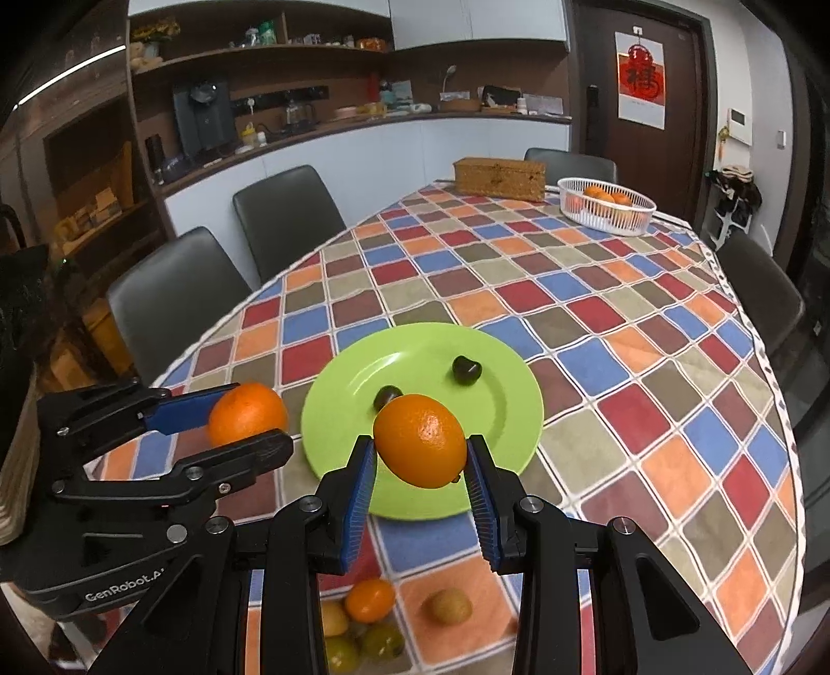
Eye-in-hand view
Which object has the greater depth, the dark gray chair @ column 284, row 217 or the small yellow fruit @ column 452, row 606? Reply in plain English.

Of the dark gray chair @ column 284, row 217 and the small yellow fruit @ column 452, row 606, the more remote from the camera is the dark gray chair.

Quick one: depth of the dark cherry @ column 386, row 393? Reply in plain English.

Relative to the camera, the dark cherry @ column 386, row 393 sits at a depth of 28.5 cm.

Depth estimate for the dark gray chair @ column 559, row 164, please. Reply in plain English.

The estimated depth of the dark gray chair @ column 559, row 164 from the camera is 93.1 cm.

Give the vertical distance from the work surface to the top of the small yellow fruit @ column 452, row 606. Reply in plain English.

Measured up from the work surface, the highest point of the small yellow fruit @ column 452, row 606 is at 2.2 cm.

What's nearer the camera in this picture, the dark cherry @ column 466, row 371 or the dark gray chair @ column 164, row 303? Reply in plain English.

In the depth comparison of the dark cherry @ column 466, row 371 and the dark gray chair @ column 164, row 303, the closer one is the dark cherry.

